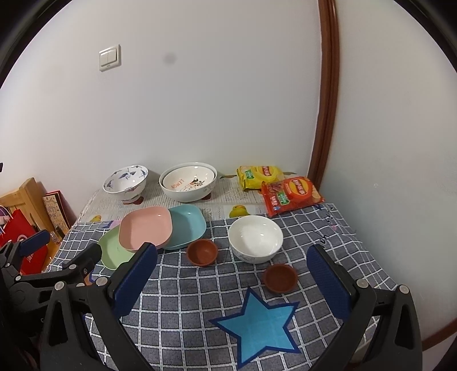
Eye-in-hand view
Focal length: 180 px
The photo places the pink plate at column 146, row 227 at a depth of 42 cm.
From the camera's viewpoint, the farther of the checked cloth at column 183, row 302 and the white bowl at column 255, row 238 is the white bowl.
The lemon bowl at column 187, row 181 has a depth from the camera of 64 cm.
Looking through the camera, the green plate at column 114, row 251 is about 38 cm away.
